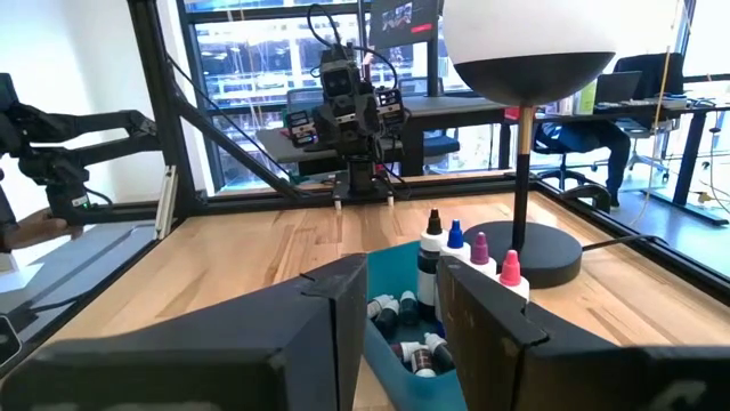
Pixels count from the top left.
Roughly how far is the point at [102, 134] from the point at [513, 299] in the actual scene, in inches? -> 42 in
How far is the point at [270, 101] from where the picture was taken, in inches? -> 132 in
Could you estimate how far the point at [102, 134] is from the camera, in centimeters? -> 88 cm
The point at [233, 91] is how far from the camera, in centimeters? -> 330 cm
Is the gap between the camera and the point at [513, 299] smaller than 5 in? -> yep
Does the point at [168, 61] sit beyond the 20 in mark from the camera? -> yep
